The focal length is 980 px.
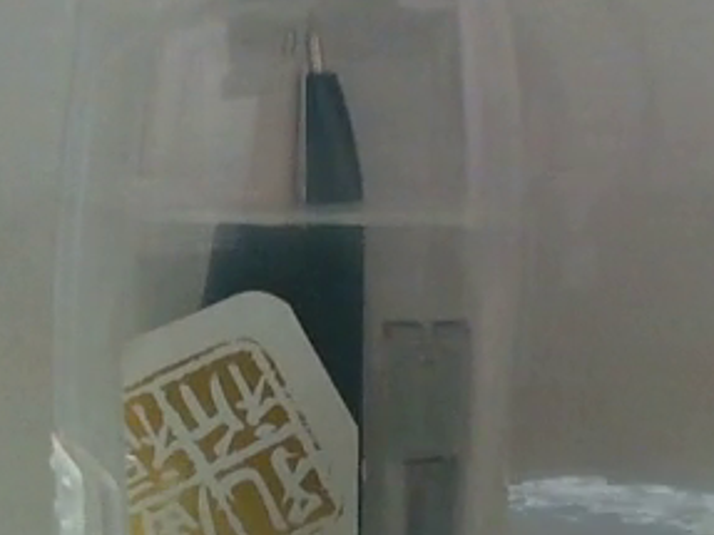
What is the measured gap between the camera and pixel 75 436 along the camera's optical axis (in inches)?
4.45

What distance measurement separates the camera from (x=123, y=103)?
0.105 meters

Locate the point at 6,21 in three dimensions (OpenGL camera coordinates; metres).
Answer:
(-0.037, 0.026, -0.103)

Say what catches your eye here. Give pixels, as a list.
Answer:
- clear pen box [284, 451]

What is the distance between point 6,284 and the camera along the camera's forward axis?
11.1 cm

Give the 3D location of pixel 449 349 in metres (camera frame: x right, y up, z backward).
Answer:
(0.010, -0.009, -0.110)

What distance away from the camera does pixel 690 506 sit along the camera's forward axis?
0.387ft

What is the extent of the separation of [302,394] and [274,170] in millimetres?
24

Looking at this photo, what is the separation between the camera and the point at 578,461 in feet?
0.382

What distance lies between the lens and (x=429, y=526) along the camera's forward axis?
107mm

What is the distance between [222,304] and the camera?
3.68 inches

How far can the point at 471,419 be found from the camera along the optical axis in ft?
0.371

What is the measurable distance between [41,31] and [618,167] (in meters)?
0.064

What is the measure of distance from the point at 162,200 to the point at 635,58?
0.053 meters
